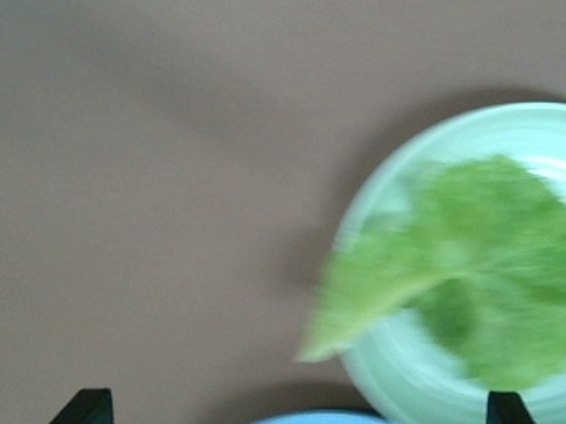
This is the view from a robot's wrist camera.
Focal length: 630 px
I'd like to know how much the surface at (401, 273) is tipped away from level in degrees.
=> 28
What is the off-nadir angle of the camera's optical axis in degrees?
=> 16
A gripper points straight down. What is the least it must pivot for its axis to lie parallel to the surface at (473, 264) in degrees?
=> 80
